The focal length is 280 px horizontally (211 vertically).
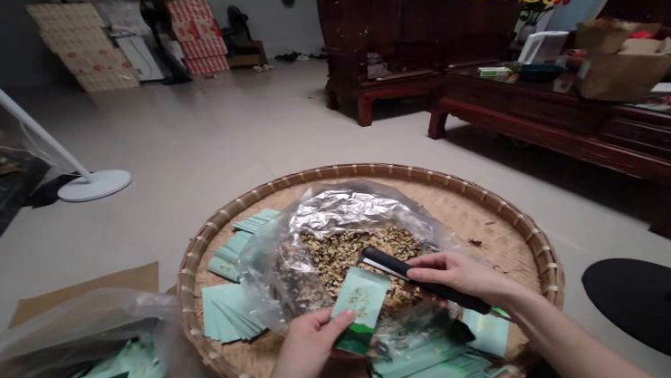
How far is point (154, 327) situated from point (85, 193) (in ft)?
5.173

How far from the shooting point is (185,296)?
18.87 inches

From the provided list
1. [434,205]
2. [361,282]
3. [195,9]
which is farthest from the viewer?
[195,9]

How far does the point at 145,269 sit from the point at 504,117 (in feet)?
5.492

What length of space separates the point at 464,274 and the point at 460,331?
0.147 m

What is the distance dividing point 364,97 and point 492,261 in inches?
69.23

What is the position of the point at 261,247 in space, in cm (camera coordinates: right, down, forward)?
(-11.4, 12.0, 44.0)

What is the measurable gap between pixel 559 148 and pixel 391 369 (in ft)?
4.767

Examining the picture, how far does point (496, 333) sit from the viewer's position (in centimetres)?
41.2

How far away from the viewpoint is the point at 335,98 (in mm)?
2496

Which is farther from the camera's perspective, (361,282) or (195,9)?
(195,9)

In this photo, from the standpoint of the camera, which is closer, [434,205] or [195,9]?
[434,205]

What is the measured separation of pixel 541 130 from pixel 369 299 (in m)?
1.410

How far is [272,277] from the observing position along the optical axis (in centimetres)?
41.6

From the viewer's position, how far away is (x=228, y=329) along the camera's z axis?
1.506 feet

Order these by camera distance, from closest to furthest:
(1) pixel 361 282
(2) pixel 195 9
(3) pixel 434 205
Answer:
(1) pixel 361 282, (3) pixel 434 205, (2) pixel 195 9

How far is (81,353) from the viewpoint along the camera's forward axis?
62.2cm

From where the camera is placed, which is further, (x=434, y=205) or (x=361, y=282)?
(x=434, y=205)

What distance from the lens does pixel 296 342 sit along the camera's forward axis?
0.305 m

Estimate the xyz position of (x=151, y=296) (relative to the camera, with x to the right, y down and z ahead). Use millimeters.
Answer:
(-345, 267, 533)

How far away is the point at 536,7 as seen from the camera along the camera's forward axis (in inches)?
91.09

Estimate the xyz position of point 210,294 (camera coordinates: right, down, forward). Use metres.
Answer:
(-0.233, 0.259, 0.527)

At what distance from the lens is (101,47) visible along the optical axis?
3.632m
